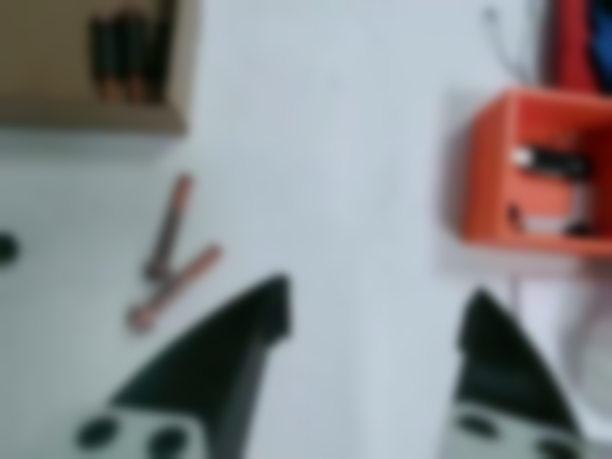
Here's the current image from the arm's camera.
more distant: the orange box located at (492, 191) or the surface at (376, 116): the surface at (376, 116)
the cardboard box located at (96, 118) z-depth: 28cm
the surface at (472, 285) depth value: 30cm
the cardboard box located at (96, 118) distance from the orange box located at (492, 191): 26cm
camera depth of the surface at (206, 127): 31cm
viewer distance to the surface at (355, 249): 30cm
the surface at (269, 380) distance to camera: 29cm
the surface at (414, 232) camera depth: 31cm
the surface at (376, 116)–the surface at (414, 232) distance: 9cm
